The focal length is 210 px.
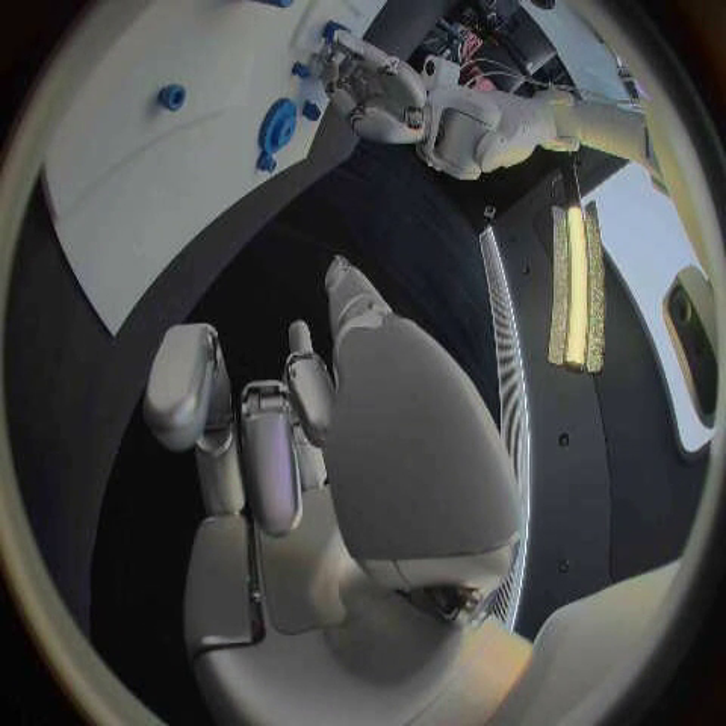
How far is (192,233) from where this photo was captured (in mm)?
165

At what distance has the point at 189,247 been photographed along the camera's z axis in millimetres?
175

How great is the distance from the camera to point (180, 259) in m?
0.169

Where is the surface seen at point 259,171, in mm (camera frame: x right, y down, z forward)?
(-135, -212, 217)

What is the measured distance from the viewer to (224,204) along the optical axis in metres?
0.192

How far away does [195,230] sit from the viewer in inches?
6.58

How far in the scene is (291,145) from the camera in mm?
246

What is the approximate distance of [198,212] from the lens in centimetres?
15.6

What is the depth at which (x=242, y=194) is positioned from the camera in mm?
214

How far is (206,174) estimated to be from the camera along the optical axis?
13.4 cm
